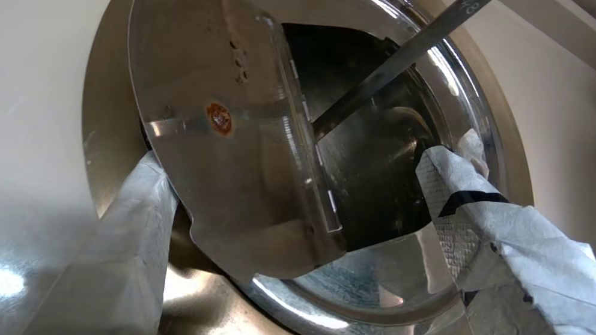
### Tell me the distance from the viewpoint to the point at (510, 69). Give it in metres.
about 0.336 m

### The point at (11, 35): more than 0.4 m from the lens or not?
no

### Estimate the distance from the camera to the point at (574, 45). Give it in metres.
about 0.387 m

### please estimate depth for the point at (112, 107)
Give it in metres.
about 0.147 m

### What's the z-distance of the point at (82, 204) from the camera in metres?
about 0.140 m

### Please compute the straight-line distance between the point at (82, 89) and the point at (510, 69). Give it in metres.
about 0.327 m

